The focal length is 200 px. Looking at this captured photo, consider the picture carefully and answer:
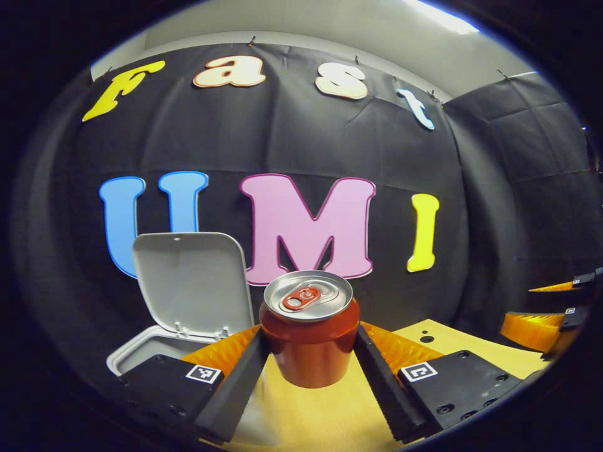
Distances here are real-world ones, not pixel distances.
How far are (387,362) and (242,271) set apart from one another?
0.233 m

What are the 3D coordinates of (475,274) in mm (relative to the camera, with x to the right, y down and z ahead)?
(791, 243, 629)

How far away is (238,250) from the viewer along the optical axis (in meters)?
0.264

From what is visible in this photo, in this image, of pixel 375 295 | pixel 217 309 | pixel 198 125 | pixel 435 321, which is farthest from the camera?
pixel 435 321

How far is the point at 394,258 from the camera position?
0.568m

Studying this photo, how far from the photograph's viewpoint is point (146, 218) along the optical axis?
0.398m

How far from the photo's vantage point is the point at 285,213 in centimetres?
48.0

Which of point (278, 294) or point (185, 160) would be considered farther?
point (185, 160)

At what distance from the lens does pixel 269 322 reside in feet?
0.332

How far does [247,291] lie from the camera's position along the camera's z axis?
0.270 metres

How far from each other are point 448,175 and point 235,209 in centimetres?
75.6

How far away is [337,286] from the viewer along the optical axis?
0.112 metres

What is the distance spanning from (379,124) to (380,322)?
764 mm

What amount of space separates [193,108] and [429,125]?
822 millimetres

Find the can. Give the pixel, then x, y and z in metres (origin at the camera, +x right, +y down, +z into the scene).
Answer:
[309, 333], at (0.004, 0.064, 0.091)

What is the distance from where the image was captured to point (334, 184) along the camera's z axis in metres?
0.501

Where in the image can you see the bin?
[154, 351]

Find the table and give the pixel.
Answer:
(311, 414)

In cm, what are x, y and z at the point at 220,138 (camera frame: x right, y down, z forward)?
(-20.6, -25.0, 43.0)

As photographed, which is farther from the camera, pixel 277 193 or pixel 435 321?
pixel 435 321
